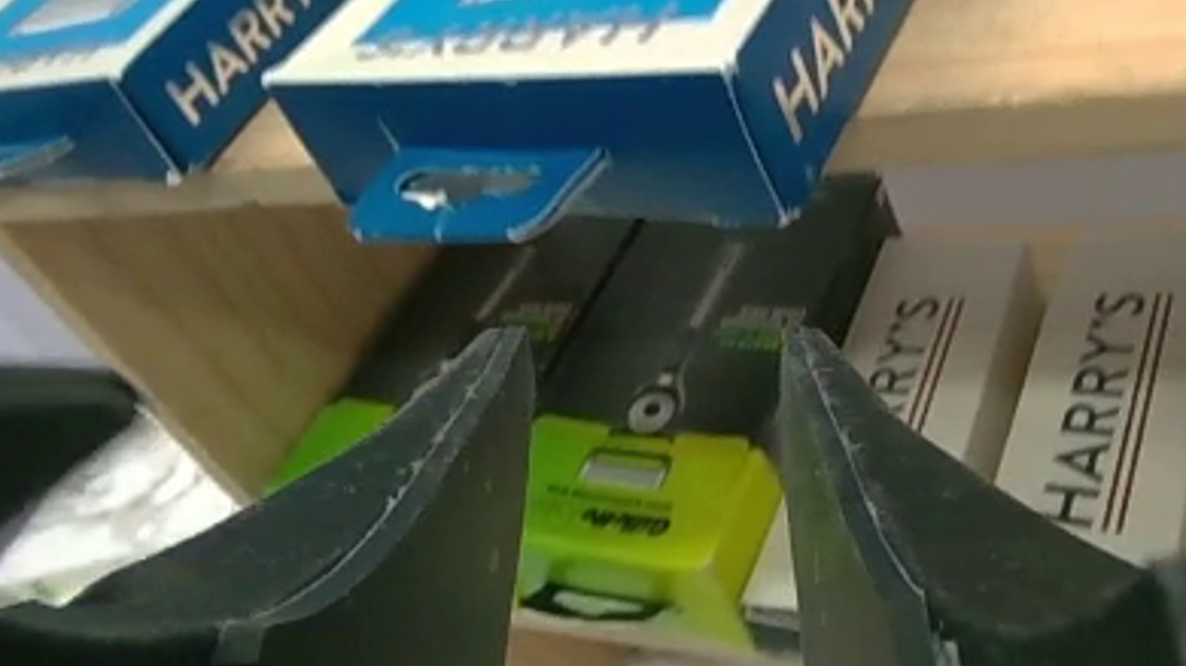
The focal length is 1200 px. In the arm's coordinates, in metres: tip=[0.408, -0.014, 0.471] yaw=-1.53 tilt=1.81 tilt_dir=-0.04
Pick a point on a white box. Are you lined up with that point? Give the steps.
White box: pixel (1123, 390)
Spot straight below the gripper: (654, 361)
Error right in the image ≈ 0.077 m
Error up in the image ≈ 0.161 m, ignoring height (the point only appears below the landing spot because of the viewpoint)
Image right, in the arm's axes = (cos(yaw), sin(yaw)) = (cos(-1.53), sin(-1.53)) = (0.041, -0.999)
Image up, in the arm's axes = (-sin(yaw), cos(yaw)) = (0.999, 0.041)
Move = error right × image right + error up × image up = 0.077 × (0.041, -0.999) + 0.161 × (0.999, 0.041) = (0.164, -0.070) m
Target = tip + move = (0.408, -0.014) + (0.164, -0.070) = (0.572, -0.084) m
Distance to move = √(0.164² + (-0.070)²) = 0.178 m
Lined up (within 0.02 m)? 0.178 ≥ 0.02, so no
